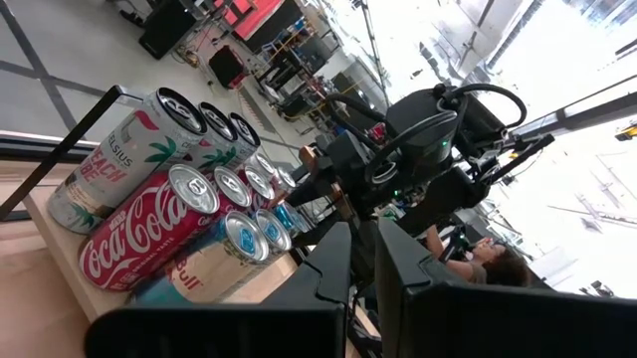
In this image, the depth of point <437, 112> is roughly 0.32 m.
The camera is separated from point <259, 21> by 4.92 m.
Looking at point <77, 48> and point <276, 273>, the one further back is point <77, 48>.
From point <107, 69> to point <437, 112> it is 2.65 m.
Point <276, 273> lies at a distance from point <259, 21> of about 5.09 m.
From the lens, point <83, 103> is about 1.81 m away.
